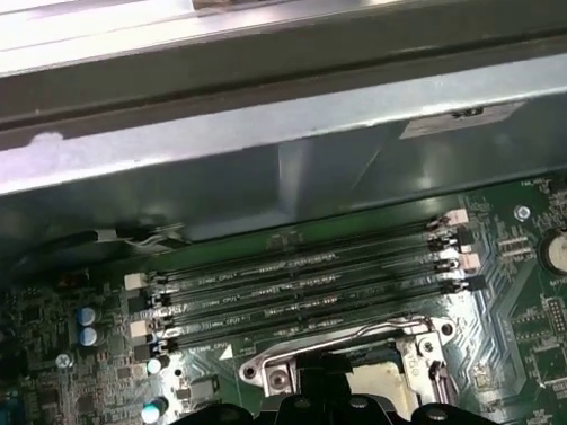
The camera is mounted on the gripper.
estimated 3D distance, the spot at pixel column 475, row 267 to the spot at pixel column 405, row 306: 37mm
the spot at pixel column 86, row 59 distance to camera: 267mm
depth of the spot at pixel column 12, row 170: 70mm
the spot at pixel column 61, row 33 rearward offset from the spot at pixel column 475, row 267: 67mm
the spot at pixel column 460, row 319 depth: 214mm
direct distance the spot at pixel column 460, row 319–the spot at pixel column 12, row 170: 201mm
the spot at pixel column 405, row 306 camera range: 213mm
